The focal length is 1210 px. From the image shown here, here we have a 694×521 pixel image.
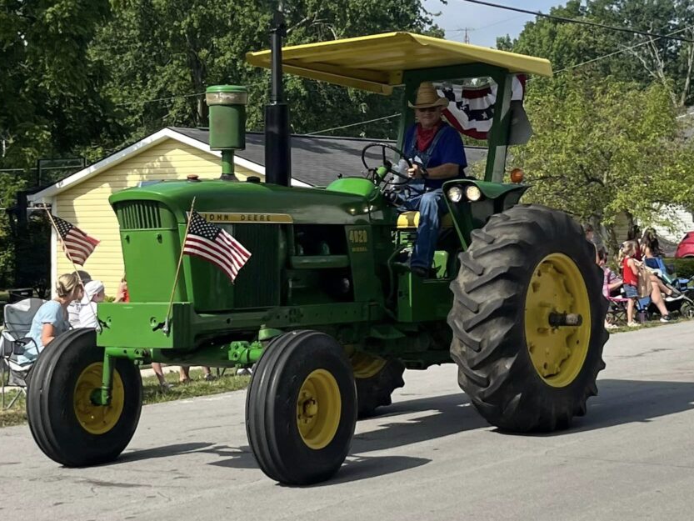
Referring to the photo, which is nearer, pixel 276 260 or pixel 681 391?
pixel 276 260

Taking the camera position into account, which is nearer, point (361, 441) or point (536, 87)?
point (361, 441)

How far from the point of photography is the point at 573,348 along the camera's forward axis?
9.69 m

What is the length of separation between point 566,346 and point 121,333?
366 centimetres

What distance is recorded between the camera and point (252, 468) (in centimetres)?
813

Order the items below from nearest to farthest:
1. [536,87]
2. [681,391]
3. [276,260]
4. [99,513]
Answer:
[99,513] → [276,260] → [681,391] → [536,87]

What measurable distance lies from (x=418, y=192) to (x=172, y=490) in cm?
335

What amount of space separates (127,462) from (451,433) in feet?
8.33

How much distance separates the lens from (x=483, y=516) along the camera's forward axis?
659cm

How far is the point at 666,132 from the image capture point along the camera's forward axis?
28.4 meters

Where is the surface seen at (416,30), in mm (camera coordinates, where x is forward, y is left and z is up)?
(50518, -2913, 9573)

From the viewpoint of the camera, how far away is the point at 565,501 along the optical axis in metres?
6.91

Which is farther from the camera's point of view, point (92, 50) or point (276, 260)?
point (92, 50)

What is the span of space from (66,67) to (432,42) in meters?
17.0

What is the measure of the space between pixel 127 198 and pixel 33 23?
17.9 meters

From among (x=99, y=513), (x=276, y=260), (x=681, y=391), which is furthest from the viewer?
(x=681, y=391)

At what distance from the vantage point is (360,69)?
10751 millimetres

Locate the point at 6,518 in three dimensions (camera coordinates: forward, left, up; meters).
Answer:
(6.86, 1.93, -1.46)

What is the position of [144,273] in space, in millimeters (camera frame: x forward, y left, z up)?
(8031, 1342, -88)

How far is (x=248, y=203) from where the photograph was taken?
818 centimetres

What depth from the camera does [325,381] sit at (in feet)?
25.2

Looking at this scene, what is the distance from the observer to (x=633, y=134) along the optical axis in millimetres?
27992

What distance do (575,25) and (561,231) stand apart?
226ft
